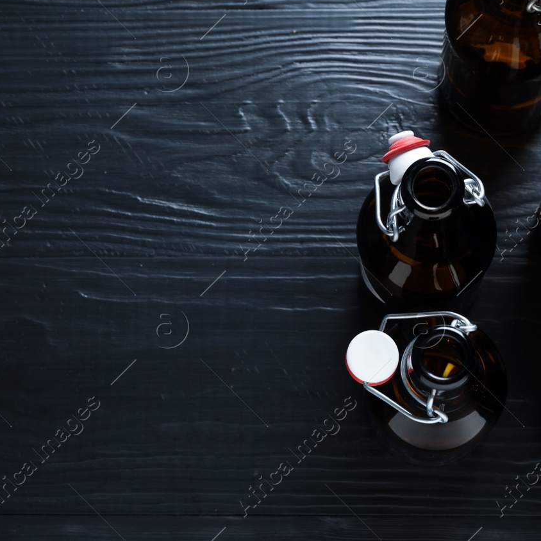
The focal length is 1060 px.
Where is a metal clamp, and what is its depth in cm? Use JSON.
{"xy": [430, 400], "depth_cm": 48.8}
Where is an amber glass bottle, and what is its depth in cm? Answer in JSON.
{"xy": [512, 28], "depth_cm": 52.6}
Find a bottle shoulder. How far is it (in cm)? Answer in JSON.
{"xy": [507, 20], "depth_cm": 52.4}
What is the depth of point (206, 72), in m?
0.641
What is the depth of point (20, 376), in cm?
61.3
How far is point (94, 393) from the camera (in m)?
0.608
